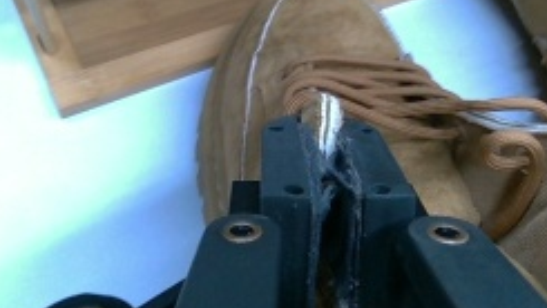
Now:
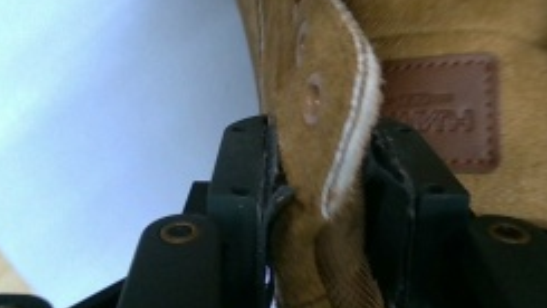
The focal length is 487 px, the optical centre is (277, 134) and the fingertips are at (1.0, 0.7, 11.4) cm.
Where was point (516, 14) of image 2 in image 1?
[445, 202]
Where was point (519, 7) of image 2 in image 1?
[445, 198]
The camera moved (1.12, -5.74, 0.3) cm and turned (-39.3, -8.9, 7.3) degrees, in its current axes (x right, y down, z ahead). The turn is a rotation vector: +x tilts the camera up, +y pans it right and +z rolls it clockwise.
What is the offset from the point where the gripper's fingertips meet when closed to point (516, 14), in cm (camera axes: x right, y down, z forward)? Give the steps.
In image 1: (445, 202)
Lens distortion: small
Corrected for the turn = (445, 202) rotated by (39.3, 8.9, -7.3) degrees = (563, -209)
Shift in y = -209 - 14 = -223 px
Pixels from centre = -209 - 134 = -343 px
Depth = (focal length * move down - pixels from centre * move ahead) / shift = (487 * (-5.74) - (-343) * 0.3) / (-223) = (-2795.38 - (-102.9)) / (-223) = -2692.48 / (-223) = 12.1 cm
Right of the camera = (x - centre x) * depth / focal length = (516 - 277) * 12.1 / 487 = 5.9 cm
Down from the camera = (y - centre y) * depth / focal length = (14 - 134) * 12.1 / 487 = -3.0 cm
From the fingertips = (right, down, depth) - fingertips = (5.9, -3.0, 12.1) - (1.0, 0.7, 11.4) = (4.9, -3.7, 0.7) cm
If I closed now, would that point be between the fingertips? no
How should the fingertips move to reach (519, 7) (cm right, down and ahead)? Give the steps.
In image 1: (445, 198)
Lens distortion: small
Corrected for the turn = (445, 198) rotated by (39.3, 8.9, -7.3) degrees = (564, -215)
Shift in y = -215 - 7 = -222 px
Pixels from centre = -215 - 134 = -349 px
Depth = (focal length * move down - pixels from centre * move ahead) / shift = (487 * (-5.74) - (-349) * 0.3) / (-222) = (-2795.38 - (-104.7)) / (-222) = -2690.68 / (-222) = 12.1 cm
Right of the camera = (x - centre x) * depth / focal length = (519 - 277) * 12.1 / 487 = 6.0 cm
Down from the camera = (y - centre y) * depth / focal length = (7 - 134) * 12.1 / 487 = -3.2 cm
From the fingertips = (right, down, depth) - fingertips = (6.0, -3.2, 12.1) - (1.0, 0.7, 11.4) = (5.0, -3.9, 0.7) cm
If I closed now, would that point be between the fingertips? no
